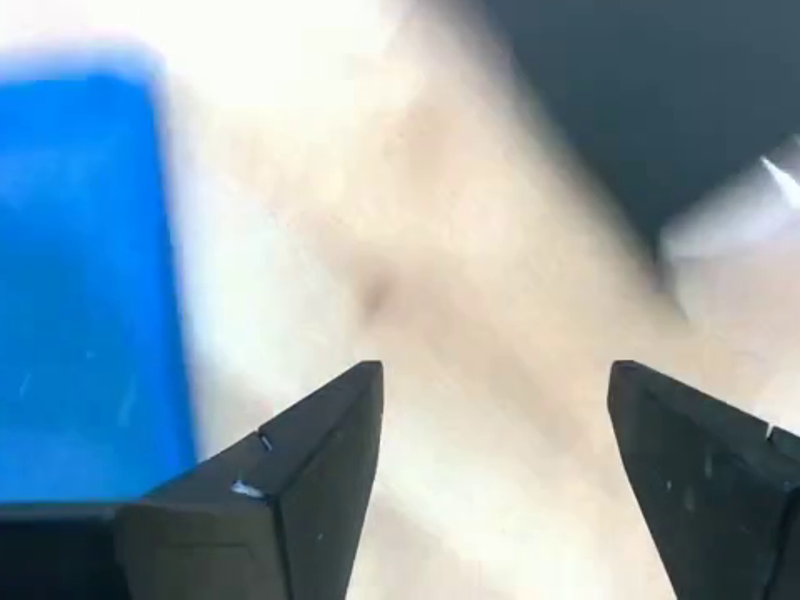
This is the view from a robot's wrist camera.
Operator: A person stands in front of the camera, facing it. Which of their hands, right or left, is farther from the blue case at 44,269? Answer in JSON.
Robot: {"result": "left"}
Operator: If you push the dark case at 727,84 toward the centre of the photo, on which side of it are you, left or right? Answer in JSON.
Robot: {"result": "right"}
